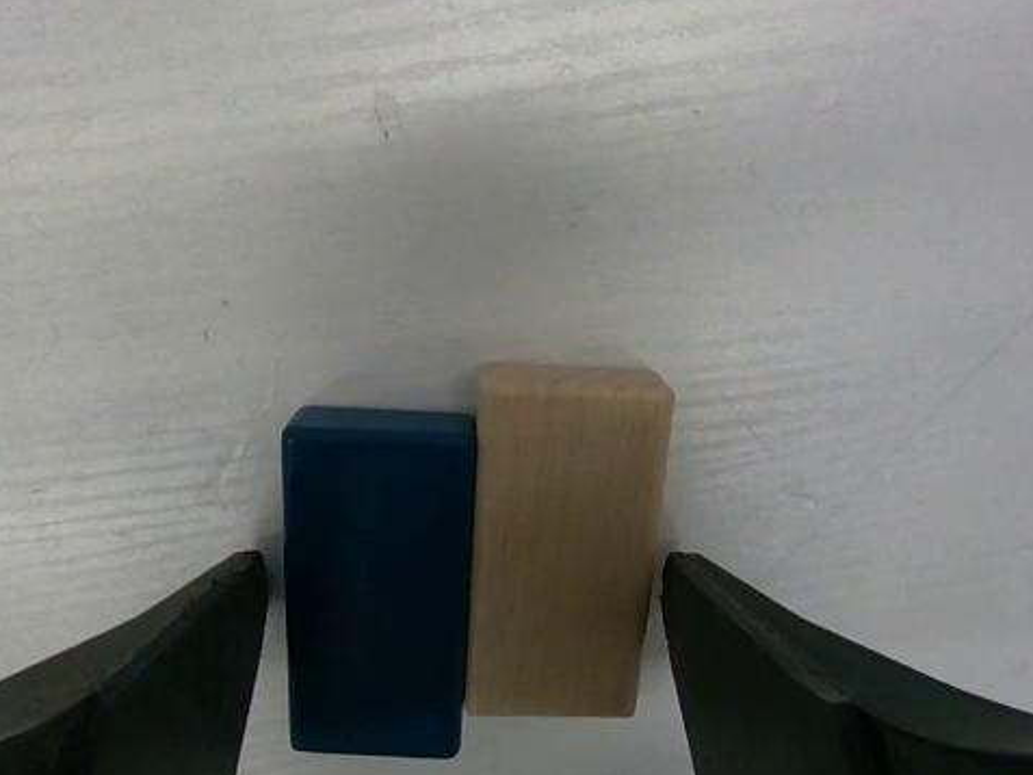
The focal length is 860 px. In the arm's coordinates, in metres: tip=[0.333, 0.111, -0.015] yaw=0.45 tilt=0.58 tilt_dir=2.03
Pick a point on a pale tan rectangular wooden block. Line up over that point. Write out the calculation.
Pale tan rectangular wooden block: at (574, 438)
Spot straight below the gripper: (470, 555)
Offset right in the image ~ 0.016 m
Offset up in the image ~ 0.024 m
Image right, in the arm's axes = (cos(yaw), sin(yaw)) = (cos(0.45), sin(0.45)) = (0.900, 0.435)
Image up, in the arm's axes = (-sin(yaw), cos(yaw)) = (-0.435, 0.900)
Move = offset right * image right + offset up * image up = 0.016 * (0.900, 0.435) + 0.024 * (-0.435, 0.900) = (0.004, 0.029) m
Target = tip + move = (0.333, 0.111) + (0.004, 0.029) = (0.337, 0.140) m
Length of the move = sqrt(0.004**2 + 0.029**2) = 0.029 m
Already lined up (within 0.02 m)? 0.029 >= 0.02, so no
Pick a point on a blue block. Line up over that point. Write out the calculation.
Blue block: at (377, 481)
Spot straight below the gripper: (470, 555)
Offset right in the image ~ -0.014 m
Offset up in the image ~ 0.018 m
Image right, in the arm's axes = (cos(yaw), sin(yaw)) = (cos(0.45), sin(0.45)) = (0.900, 0.435)
Image up, in the arm's axes = (-sin(yaw), cos(yaw)) = (-0.435, 0.900)
Move = offset right * image right + offset up * image up = -0.014 * (0.900, 0.435) + 0.018 * (-0.435, 0.900) = (-0.020, 0.010) m
Target = tip + move = (0.333, 0.111) + (-0.020, 0.010) = (0.313, 0.121) m
Length of the move = sqrt((-0.020)**2 + 0.010**2) = 0.022 m
Already lined up (within 0.02 m)? 0.022 >= 0.02, so no
